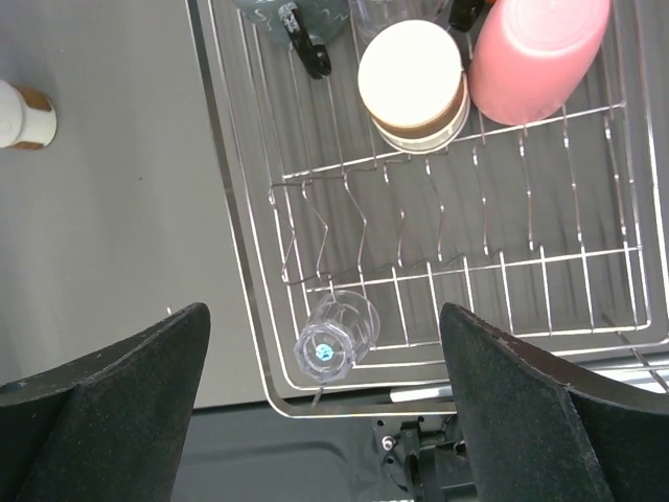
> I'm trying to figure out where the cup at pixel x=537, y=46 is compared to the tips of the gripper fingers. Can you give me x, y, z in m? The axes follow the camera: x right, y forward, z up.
(0.111, 0.064, 0.130)
